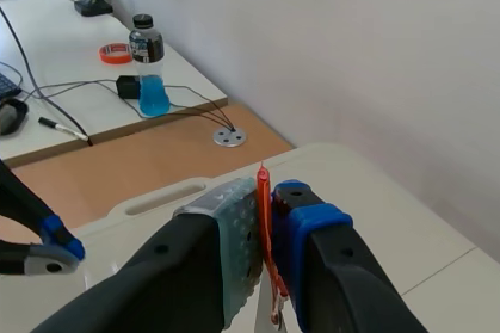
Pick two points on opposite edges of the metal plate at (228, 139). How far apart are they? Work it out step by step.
True size: about 7.3 cm
Edges: (213, 136), (246, 138)
Size in pixels = sqrt((246 - 213)^2 + (138 - 136)^2) = 33 px
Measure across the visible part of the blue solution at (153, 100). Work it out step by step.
True size: about 9.3 cm
Edges: (153, 75), (153, 116)
Size in pixels = 116 - 75 = 41 px
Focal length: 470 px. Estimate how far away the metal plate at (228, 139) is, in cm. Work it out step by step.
Depth = focal length * true size / size in pixels = 470 * 7.3 / 33 = 104.0 cm
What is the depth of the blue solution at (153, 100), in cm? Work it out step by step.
Depth = focal length * true size / size in pixels = 470 * 9.3 / 41 = 106.6 cm
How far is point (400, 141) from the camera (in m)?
0.792
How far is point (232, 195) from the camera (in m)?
0.114
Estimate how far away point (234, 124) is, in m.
1.111
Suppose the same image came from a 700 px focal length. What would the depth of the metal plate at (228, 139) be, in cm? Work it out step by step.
Depth = focal length * true size / size in pixels = 700 * 7.3 / 33 = 154.8 cm
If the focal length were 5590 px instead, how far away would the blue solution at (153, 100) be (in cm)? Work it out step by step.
Depth = focal length * true size / size in pixels = 5590 * 9.3 / 41 = 1268.0 cm
